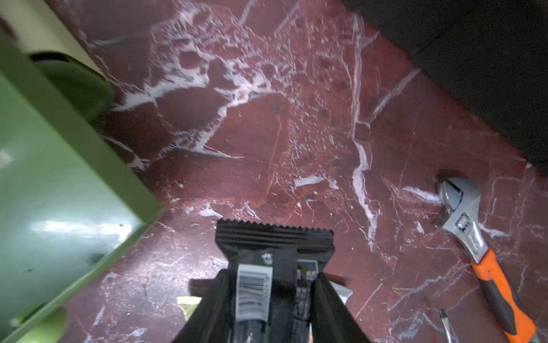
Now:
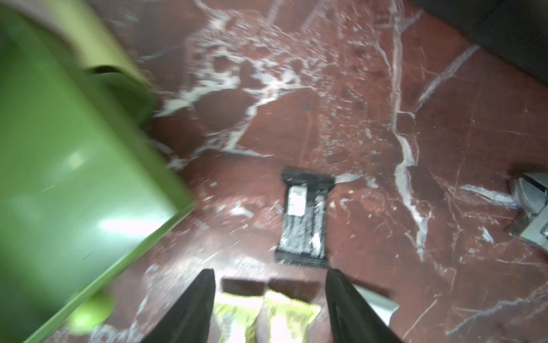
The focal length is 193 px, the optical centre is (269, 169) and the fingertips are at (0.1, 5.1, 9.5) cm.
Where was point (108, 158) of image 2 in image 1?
[51, 156]
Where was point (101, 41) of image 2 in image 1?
[42, 21]
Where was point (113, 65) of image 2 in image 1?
[59, 51]
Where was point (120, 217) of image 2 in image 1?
[71, 227]
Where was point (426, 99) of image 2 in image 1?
[379, 112]
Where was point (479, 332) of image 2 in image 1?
[411, 306]
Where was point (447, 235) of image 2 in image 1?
[391, 229]
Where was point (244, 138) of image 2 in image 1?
[213, 139]
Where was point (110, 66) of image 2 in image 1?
[55, 52]
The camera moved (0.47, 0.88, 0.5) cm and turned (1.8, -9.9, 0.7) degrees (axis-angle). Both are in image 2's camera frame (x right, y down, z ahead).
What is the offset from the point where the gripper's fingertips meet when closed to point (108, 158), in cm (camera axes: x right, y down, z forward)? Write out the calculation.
Same point in image 1: (51, 156)
Lens distortion: small
Corrected for the turn = (51, 156) rotated by (-1.8, 9.9, -0.7) degrees = (115, 166)
Parallax in y = 166 - 158 = 8 px, too small to triangulate
Depth by eye: about 15.7 cm
Right of the camera = (x - centre x) * depth / focal length = (108 - 269) * 15.7 / 193 = -13.1 cm
Down from the camera = (y - centre y) * depth / focal length = (158 - 169) * 15.7 / 193 = -0.9 cm
From the fingertips = (right, down, depth) - fingertips = (-13.1, -0.9, 15.7) - (0.1, 5.1, 9.5) = (-13.2, -6.0, 6.2) cm
Would closing now pinch that exact spot? no
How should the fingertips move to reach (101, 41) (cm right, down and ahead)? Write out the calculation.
Same point in image 1: (42, 21)
Lens distortion: small
Corrected for the turn = (42, 21) rotated by (-1.8, 9.9, -0.7) degrees = (111, 54)
Parallax in y = 54 - 41 = 13 px
Pixels from centre = 54 - 169 = -115 px
Depth = (focal length * move down - pixels from centre * move ahead) / parallax = (193 * 0.88 - (-115) * 0.5) / 13 = (169.84 - (-57.5)) / 13 = 227.34 / 13 = 17.5 cm
Right of the camera: about -15.3 cm
Down from the camera: about -10.8 cm
From the fingertips = (right, down, depth) - fingertips = (-15.3, -10.8, 17.5) - (0.1, 5.1, 9.5) = (-15.4, -15.9, 8.0) cm
Would closing now pinch that exact spot? no
